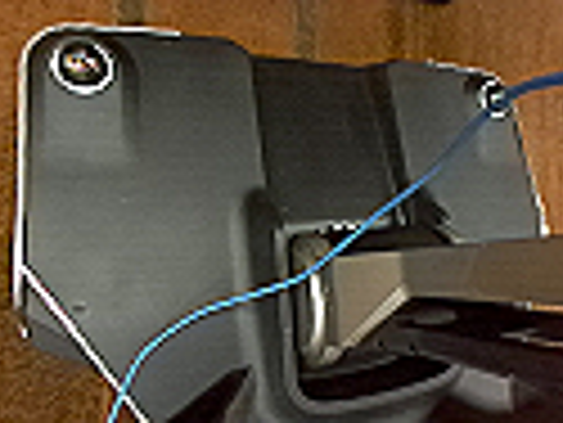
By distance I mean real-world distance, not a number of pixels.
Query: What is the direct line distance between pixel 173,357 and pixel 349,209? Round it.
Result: 10 inches
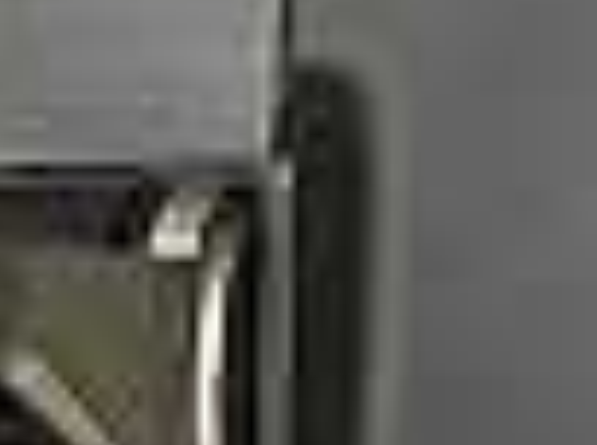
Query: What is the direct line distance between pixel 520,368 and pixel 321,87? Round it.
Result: 5 inches
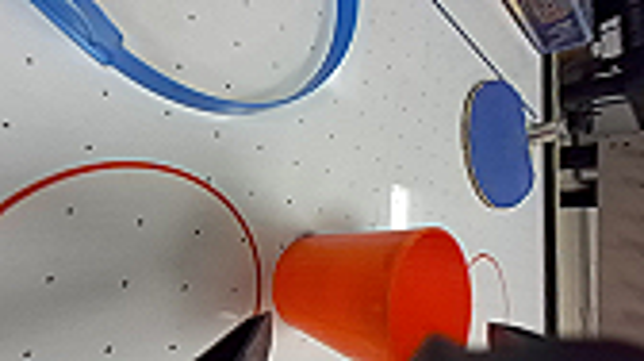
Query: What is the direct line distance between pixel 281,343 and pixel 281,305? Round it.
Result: 1 inch
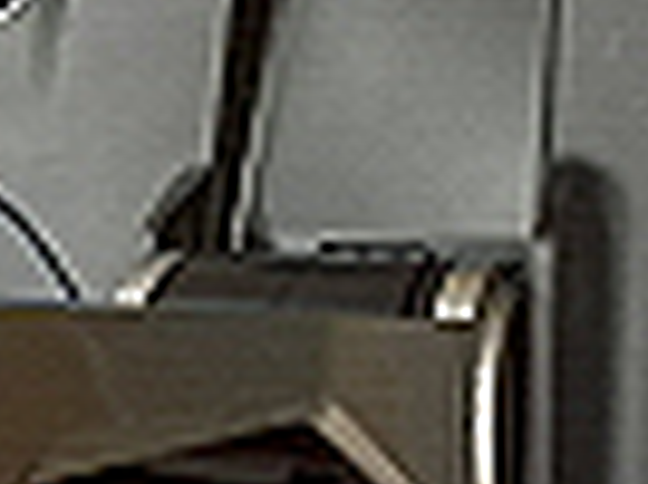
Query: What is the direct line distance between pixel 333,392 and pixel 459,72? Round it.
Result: 10 inches
